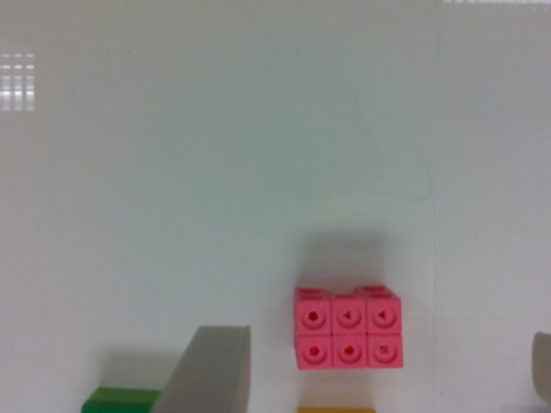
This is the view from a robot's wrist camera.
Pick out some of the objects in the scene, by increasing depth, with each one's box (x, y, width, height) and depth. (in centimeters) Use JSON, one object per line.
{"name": "pink toy block", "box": [294, 289, 37, 47], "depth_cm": 29.6}
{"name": "pink toy block", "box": [355, 286, 46, 48], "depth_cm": 29.7}
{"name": "pink toy block", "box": [331, 294, 36, 40], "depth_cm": 29.7}
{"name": "pink toy block", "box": [367, 334, 36, 34], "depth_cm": 30.1}
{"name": "pink toy block", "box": [294, 336, 38, 34], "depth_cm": 30.2}
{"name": "pink toy block", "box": [332, 334, 35, 36], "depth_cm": 30.3}

